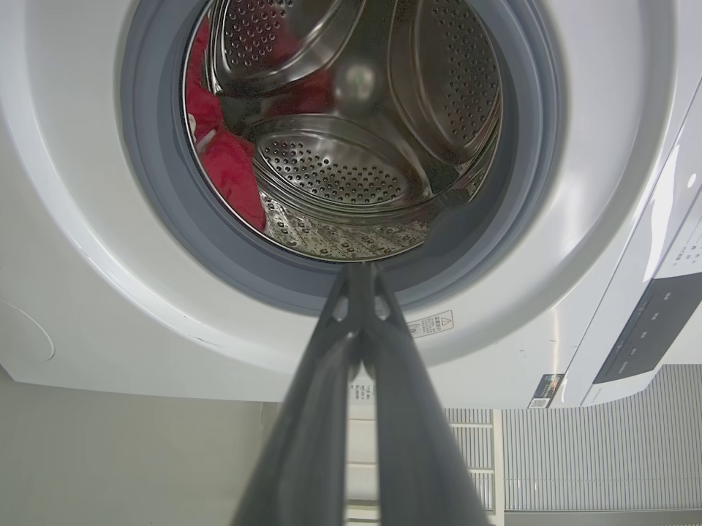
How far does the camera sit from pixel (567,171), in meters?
0.275
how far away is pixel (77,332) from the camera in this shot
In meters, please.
0.412
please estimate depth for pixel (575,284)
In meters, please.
0.317
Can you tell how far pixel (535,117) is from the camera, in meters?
0.252
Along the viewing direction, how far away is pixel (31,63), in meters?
0.264
